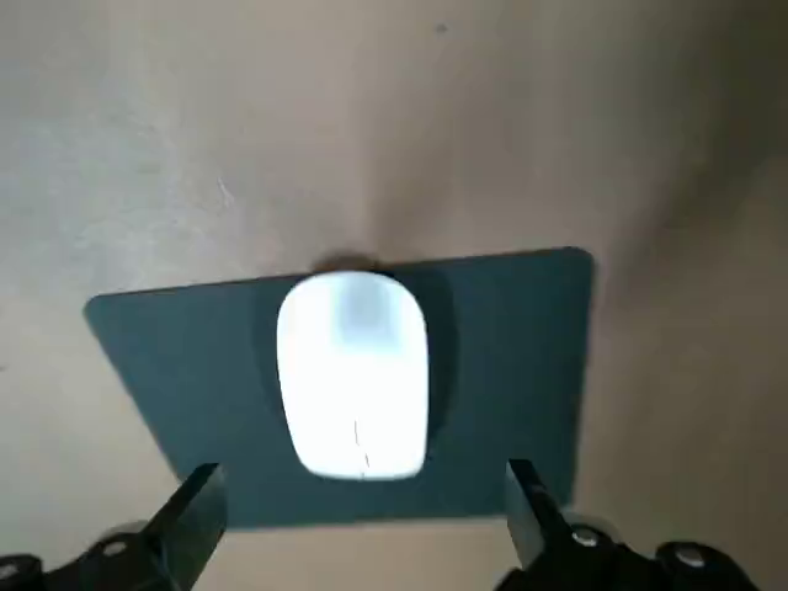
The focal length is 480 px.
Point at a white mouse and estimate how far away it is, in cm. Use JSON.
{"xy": [351, 331], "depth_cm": 17.8}
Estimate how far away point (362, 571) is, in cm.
29.9
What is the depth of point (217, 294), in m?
0.189
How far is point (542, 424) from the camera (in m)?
0.225
